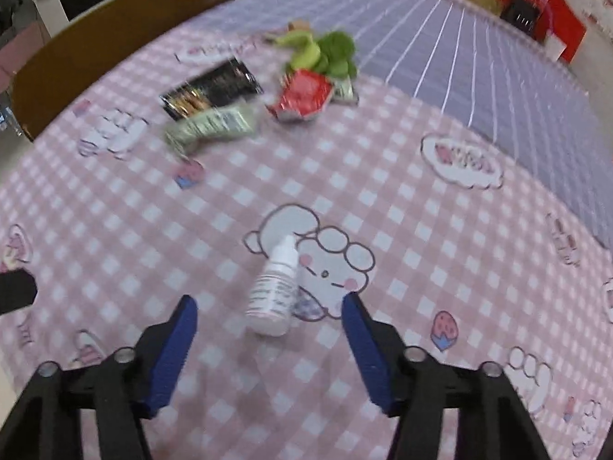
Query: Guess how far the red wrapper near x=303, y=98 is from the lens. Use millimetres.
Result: I'd estimate 210mm.
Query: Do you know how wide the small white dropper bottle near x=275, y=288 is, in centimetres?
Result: Looks like 2.3cm.
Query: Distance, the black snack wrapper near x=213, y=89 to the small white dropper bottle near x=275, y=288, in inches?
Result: Approximately 7.0in.
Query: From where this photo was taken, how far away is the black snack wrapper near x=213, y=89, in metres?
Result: Somewhere near 0.220m.
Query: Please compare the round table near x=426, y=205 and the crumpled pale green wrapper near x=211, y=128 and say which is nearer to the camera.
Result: The round table is closer.
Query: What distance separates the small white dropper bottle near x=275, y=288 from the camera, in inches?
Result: 5.6in or so.
